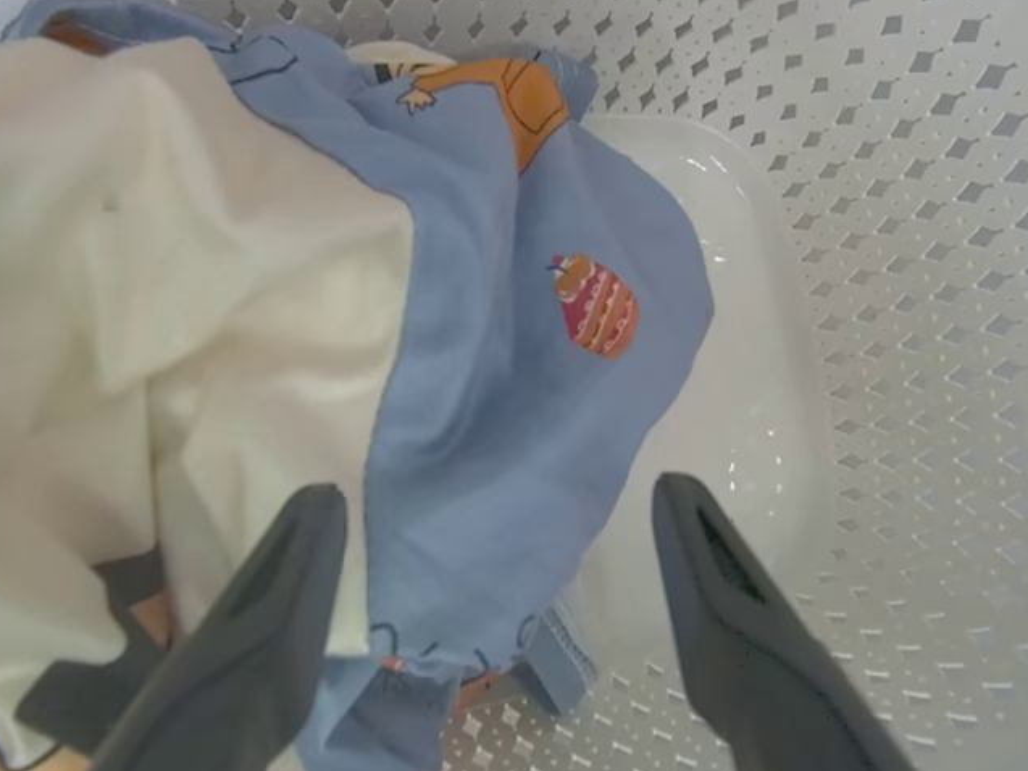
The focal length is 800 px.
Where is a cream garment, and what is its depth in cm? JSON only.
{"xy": [62, 286], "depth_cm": 10.3}
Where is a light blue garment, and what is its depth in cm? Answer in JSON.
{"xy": [520, 415], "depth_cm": 13.5}
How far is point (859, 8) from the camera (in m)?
0.204
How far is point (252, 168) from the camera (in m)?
0.117
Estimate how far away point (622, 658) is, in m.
0.234
